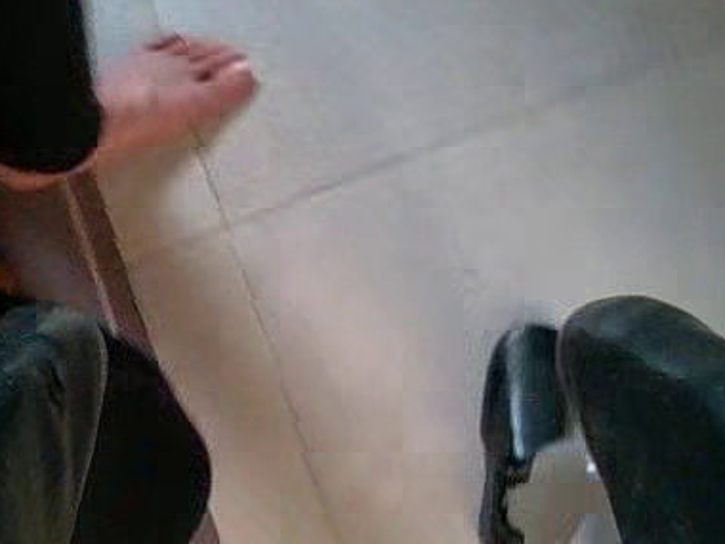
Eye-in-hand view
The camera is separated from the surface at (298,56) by 62.3 centimeters.
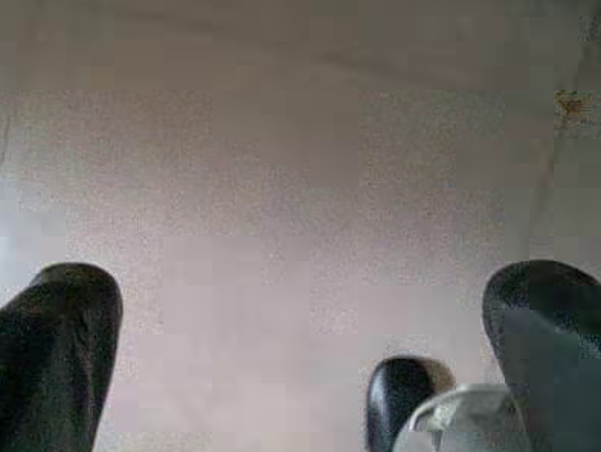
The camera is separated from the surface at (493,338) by 10.4 centimeters.
